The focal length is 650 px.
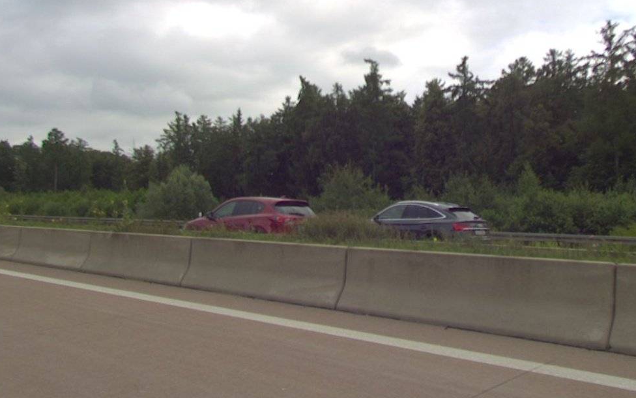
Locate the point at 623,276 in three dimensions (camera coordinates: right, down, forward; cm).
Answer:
(291, 71, 607)

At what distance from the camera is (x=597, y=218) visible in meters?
48.6

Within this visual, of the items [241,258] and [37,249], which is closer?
[241,258]

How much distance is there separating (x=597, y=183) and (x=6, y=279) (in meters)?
75.5

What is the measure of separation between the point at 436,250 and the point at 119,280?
6.29 m

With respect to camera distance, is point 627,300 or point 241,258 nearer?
point 627,300

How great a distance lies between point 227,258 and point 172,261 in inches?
58.9

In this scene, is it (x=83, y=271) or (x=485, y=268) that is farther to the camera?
(x=83, y=271)

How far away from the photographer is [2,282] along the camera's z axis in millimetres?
11998

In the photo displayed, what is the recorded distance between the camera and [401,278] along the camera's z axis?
789cm

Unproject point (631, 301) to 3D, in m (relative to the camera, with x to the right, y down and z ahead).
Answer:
(2.95, 0.93, 6.00)

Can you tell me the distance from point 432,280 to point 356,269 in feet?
3.91

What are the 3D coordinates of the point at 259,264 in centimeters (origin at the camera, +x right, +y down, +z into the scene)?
(-87, 94, 973)

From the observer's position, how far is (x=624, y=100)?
76073 millimetres

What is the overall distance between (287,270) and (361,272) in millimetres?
1390

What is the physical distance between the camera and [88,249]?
13.4 m

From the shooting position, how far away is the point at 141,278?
1168 cm

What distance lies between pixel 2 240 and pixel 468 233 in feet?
40.3

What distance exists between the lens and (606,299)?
20.1 feet

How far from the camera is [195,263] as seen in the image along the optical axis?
10.9 m

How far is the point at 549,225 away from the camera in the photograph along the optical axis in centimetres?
1474

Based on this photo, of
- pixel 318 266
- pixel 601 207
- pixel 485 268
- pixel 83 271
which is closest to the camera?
pixel 485 268

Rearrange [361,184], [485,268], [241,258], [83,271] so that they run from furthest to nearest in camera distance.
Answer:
[361,184]
[83,271]
[241,258]
[485,268]
